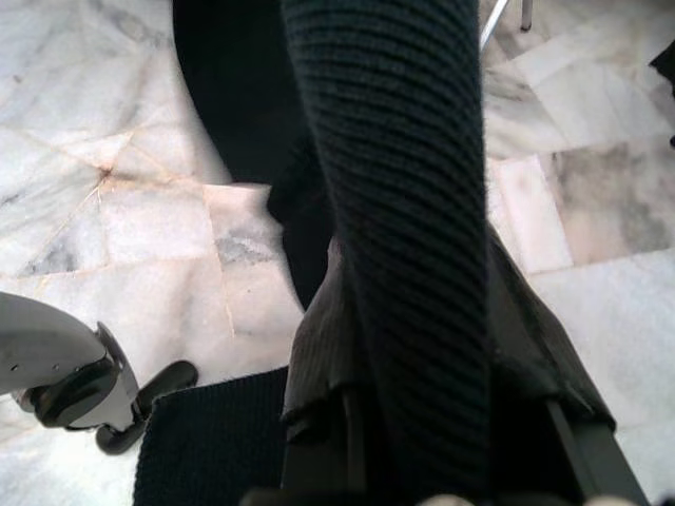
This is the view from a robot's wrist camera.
Input: Of point (246, 383) and point (145, 132), which is a longer way from the camera? Tell me briefly.
Output: Probably point (145, 132).
Input: What depth would a depth sensor at the camera report for point (22, 391)? Tell me briefly.
Output: Roughly 373 millimetres.
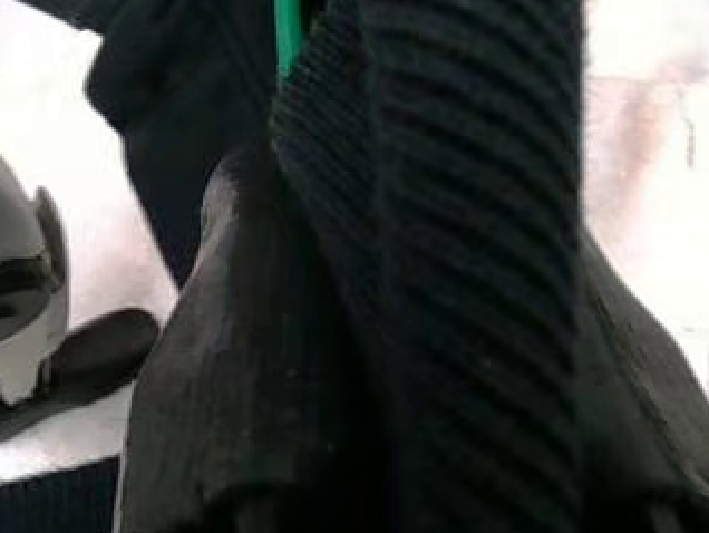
Input: Of point (493, 502) and point (54, 257), which is a longer way from the camera? Tell me briefly.
Output: Probably point (54, 257).
Input: What depth would a depth sensor at the camera report for point (56, 117)? Tell me briefly.
Output: Roughly 868 millimetres.
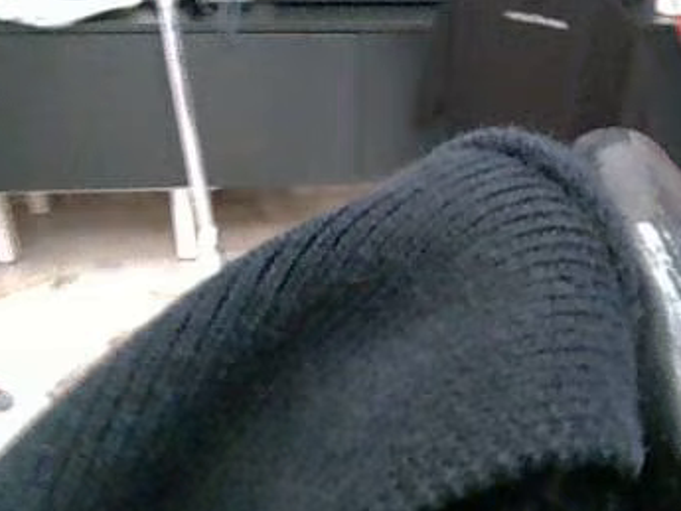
Input: What depth would a depth sensor at the camera report for point (160, 371)? Tell me briefly.
Output: Roughly 61 millimetres.
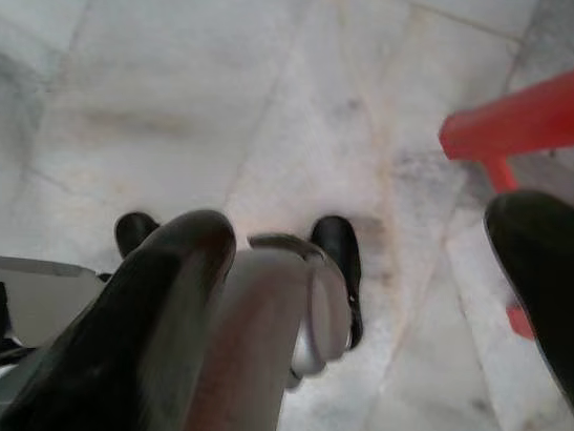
Input: What depth would a depth sensor at the camera report for point (23, 86)? Tell me briefly.
Output: Roughly 610 millimetres.
